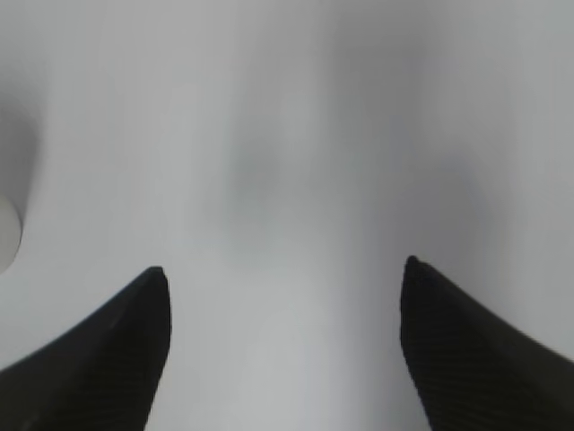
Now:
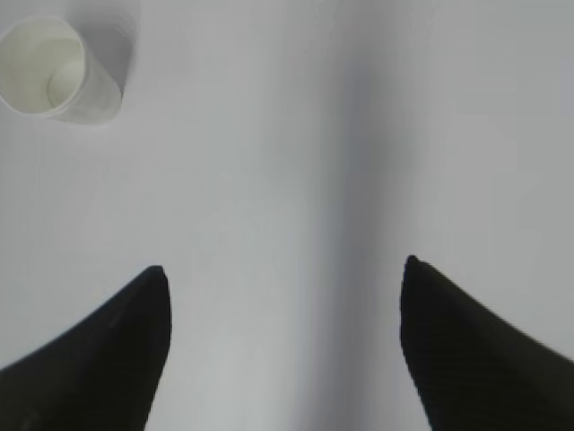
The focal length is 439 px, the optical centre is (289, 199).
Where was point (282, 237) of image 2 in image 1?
out of view
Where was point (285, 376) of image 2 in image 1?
out of view
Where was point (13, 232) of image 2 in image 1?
out of view
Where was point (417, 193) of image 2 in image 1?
out of view
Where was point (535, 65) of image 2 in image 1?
out of view
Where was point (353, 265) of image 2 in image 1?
out of view
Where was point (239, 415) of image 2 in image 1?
out of view
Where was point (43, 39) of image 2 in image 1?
out of view
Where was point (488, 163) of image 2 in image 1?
out of view
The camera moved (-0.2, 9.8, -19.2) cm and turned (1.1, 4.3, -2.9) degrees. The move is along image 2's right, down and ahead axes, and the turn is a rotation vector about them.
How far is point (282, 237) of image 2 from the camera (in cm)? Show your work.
In image 1: out of view, so can't triangulate
Depth by eye ≈ 39.8 cm
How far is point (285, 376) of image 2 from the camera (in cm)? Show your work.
In image 1: out of view, so can't triangulate
Depth by eye ≈ 39.0 cm
